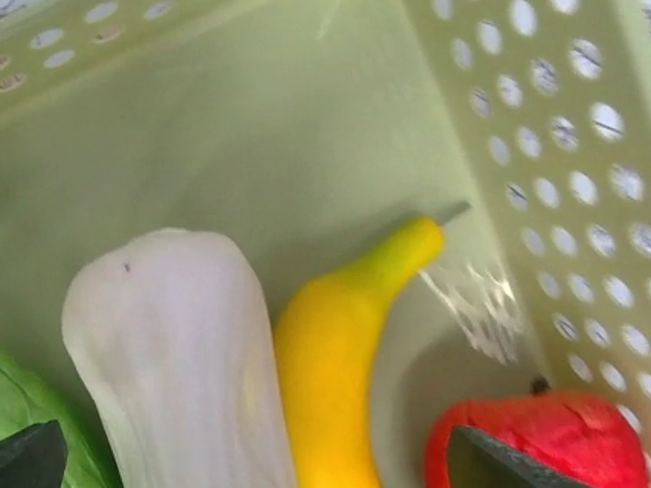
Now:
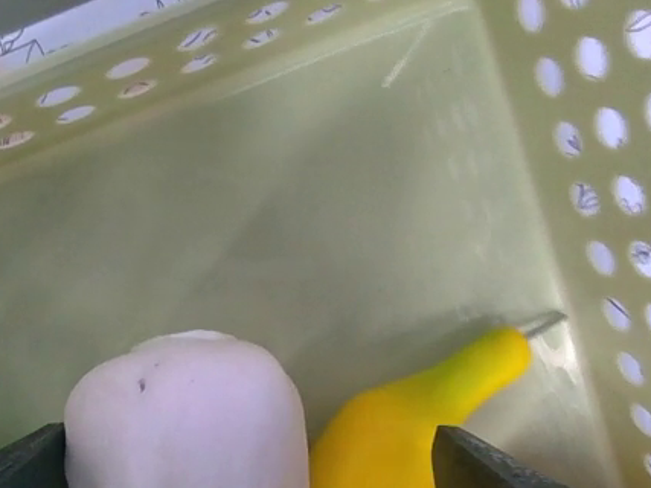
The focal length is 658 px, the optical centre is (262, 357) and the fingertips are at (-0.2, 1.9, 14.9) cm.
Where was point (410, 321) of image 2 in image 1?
[348, 220]
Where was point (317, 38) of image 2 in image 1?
out of view
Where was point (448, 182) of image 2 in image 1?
[372, 106]
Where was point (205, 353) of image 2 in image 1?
[177, 240]
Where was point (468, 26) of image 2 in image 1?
out of view
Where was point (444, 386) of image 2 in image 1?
[378, 266]
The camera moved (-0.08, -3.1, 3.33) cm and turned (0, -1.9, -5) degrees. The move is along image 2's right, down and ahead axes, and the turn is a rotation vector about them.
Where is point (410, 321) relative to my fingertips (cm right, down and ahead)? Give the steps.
In image 1: (348, 220)
Lens distortion: small
Corrected for the turn = (348, 220) rotated by (0, 1.9, 5) degrees = (382, 228)
Shift in y = 228 − 321 = -93 px
Pixels from centre = 228 − 357 = -129 px
Depth = (focal length × move down − pixels from centre × move ahead) / shift = (658 × (-3.1) − (-129) × 3.33) / (-93) = (-2039.8 − (-429.57)) / (-93) = -1610.23 / (-93) = 17.3 cm
Right of the camera = (x − centre x) × depth / focal length = (410 − 262) × 17.3 / 658 = 3.9 cm
Down from the camera = (y − centre y) × depth / focal length = (321 − 357) × 17.3 / 658 = -0.9 cm
Offset = (right, down, depth) − fingertips = (3.9, -0.9, 17.3) − (-0.2, 1.9, 14.9) = (4.1, -2.8, 2.4) cm
Between the fingers? no
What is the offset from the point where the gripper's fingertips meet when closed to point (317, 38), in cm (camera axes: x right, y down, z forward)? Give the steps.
In image 1: out of view, so can't triangulate
Estimated depth ≈ 15.7 cm
Right of the camera = (x − centre x) × depth / focal length = (317 − 262) × 15.7 / 658 = 1.3 cm
Down from the camera = (y − centre y) × depth / focal length = (38 − 357) × 15.7 / 658 = -7.6 cm
Offset = (right, down, depth) − fingertips = (1.3, -7.6, 15.7) − (-0.2, 1.9, 14.9) = (1.5, -9.5, 0.8) cm
Between the fingers? no
